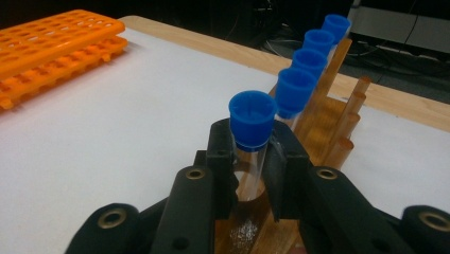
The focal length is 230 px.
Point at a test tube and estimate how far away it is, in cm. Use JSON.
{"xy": [252, 106], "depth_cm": 8.0}
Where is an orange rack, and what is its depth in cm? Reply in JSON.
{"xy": [53, 47], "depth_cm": 29.3}
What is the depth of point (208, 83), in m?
0.320
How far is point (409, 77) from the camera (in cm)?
149.9
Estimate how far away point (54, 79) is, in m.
0.304
